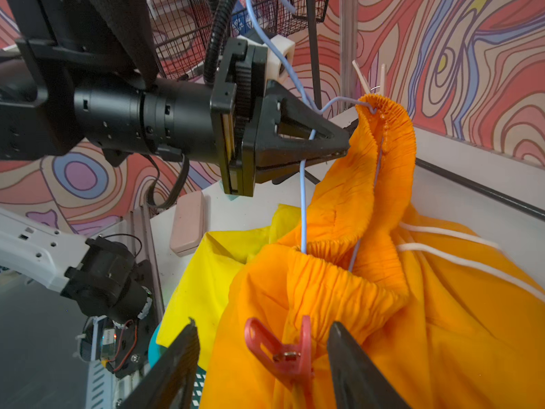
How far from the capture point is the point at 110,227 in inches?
24.30

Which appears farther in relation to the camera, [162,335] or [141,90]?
[162,335]

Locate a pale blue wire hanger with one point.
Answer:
[302,213]

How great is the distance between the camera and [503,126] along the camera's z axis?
49.1 cm

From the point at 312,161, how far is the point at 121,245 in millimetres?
337

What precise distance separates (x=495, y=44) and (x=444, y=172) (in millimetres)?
238

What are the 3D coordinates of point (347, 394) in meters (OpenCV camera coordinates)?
(0.026, 0.061, 0.080)

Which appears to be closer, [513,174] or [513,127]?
[513,174]

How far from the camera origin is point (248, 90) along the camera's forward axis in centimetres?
16.6

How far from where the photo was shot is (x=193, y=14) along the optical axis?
0.471m

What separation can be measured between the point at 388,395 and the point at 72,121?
0.754ft

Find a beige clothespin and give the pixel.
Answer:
[361, 77]

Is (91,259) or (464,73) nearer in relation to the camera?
(91,259)

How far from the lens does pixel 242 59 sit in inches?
6.05

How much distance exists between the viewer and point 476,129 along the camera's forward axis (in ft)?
1.749

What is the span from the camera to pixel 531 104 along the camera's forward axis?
44.4cm

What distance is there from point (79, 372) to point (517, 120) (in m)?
0.900

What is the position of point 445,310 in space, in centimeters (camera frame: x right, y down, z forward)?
(14.4, 8.2, 19.5)

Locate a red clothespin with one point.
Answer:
(285, 351)

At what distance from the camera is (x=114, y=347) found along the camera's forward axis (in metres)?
0.365
